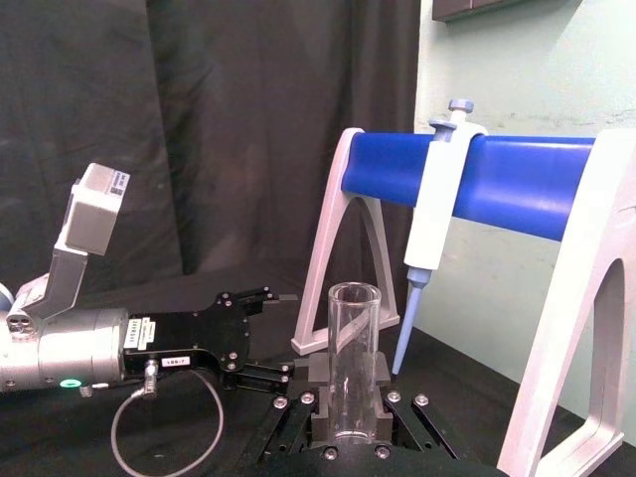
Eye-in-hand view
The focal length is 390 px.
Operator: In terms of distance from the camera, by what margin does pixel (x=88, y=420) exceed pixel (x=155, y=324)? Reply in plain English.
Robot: 6.7 cm more distance.
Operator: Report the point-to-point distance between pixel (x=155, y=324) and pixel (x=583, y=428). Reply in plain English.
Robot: About 39.6 cm apart.
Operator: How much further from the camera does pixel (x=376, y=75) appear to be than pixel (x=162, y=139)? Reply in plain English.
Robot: About 11.6 cm.
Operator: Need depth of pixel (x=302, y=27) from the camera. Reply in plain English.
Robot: Estimated at 71.9 cm.
